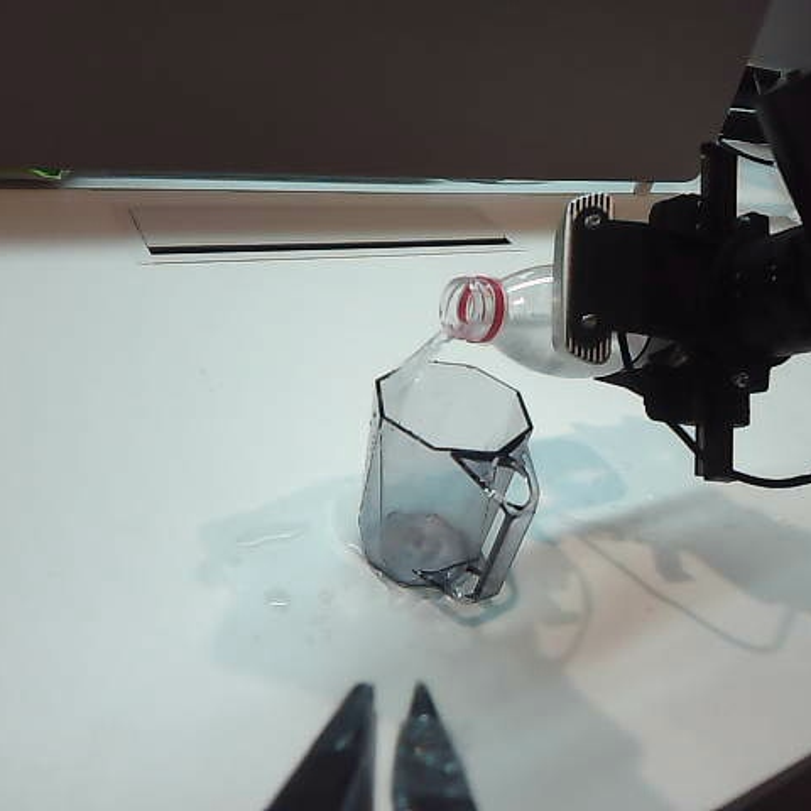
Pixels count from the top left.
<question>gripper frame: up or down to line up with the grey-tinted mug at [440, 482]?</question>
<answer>down</answer>
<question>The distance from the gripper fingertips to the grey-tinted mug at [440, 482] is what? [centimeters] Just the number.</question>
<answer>26.7</answer>
